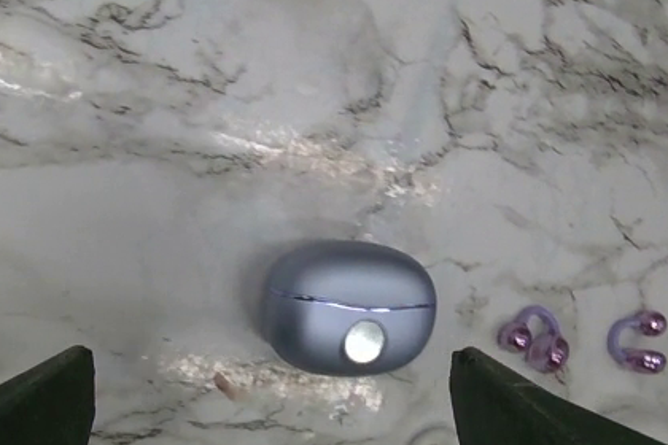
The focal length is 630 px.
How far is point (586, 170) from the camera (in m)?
0.268
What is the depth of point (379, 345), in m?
0.212
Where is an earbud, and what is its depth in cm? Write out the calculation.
Pixel: (546, 350)
Opposite edges: (512, 320), (568, 356)
Size in pixels = sqrt((568 - 512)**2 + (356 - 320)**2) = 67 px
True size ~ 2.8 cm
Depth = focal length * true size / size in pixels = 630 * 2.8 / 67 = 26.3 cm
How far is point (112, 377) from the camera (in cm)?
21.0
